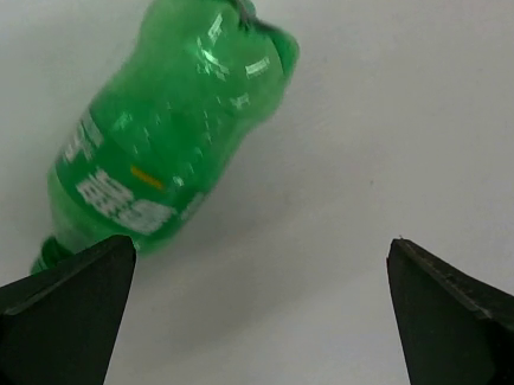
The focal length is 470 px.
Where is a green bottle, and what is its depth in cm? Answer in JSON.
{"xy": [172, 126], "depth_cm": 17.1}
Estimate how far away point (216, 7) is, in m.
0.163
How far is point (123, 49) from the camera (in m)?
0.209
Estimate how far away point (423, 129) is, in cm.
27.2
